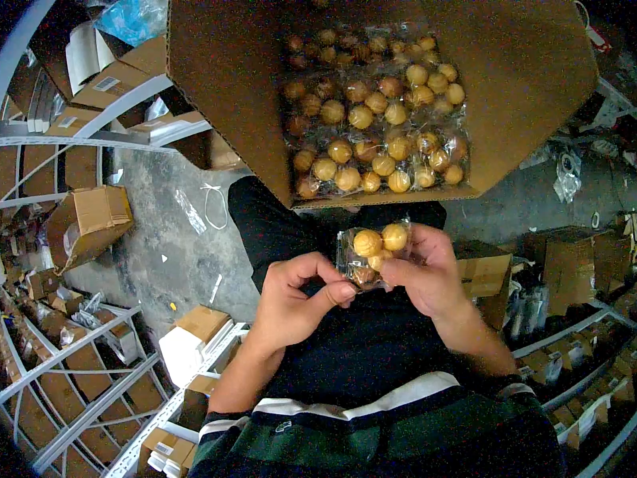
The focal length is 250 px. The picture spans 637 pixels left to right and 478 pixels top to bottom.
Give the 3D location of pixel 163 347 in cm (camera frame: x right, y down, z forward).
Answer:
(-68.0, 47.9, 83.9)

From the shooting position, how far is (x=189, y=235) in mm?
1126

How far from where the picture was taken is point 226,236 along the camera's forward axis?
3.626 ft

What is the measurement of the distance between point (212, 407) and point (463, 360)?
37.5 cm

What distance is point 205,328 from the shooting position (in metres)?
1.018

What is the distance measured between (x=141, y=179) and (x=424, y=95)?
4.863 feet

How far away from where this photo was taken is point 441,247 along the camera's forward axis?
0.740ft

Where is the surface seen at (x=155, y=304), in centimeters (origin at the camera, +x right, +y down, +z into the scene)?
(-100.0, 40.3, 122.4)

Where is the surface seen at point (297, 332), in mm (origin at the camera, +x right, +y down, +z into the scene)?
(-20, 91, 225)

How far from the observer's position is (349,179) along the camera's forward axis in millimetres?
228

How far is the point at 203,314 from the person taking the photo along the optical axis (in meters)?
1.146

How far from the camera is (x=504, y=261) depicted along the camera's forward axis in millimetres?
704

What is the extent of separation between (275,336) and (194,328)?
104.0 cm

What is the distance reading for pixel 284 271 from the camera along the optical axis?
21.9 cm

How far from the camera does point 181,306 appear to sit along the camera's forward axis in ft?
3.960
